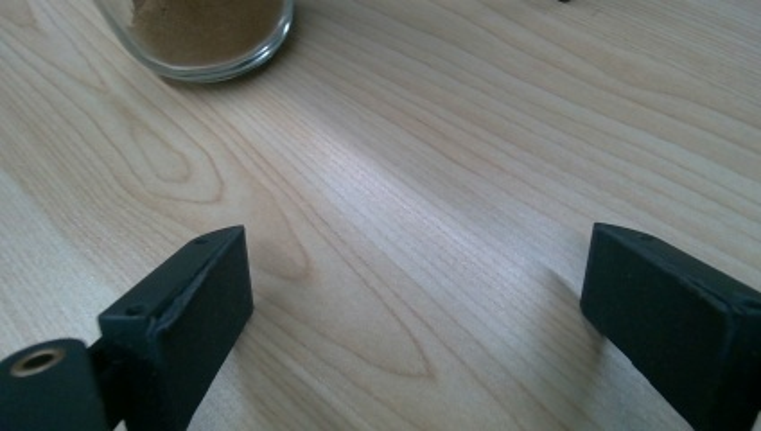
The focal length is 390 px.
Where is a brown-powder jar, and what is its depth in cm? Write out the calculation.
Position in the image: (200, 40)
Edges: (121, 41), (282, 41)
Span in pixels = 282 − 121 = 161 px
True span ≈ 5.2 cm
Depth = focal length × true span ÷ span in pixels = 390 × 5.2 ÷ 161 = 12.6 cm
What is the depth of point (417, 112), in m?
0.14
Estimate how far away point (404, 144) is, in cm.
13.0
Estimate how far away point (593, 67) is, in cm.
14.9
